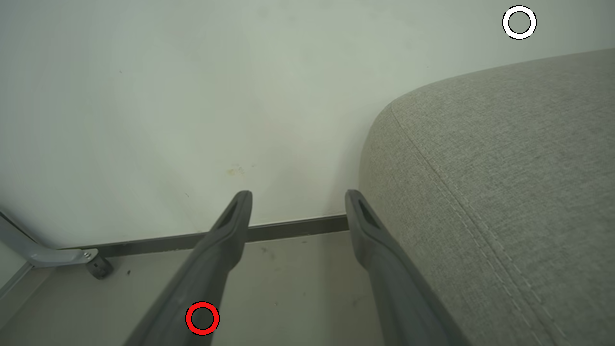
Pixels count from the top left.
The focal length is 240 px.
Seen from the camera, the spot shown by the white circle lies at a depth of 277 mm.
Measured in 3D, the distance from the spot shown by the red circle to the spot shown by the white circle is 426 mm.
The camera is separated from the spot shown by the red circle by 62 mm.
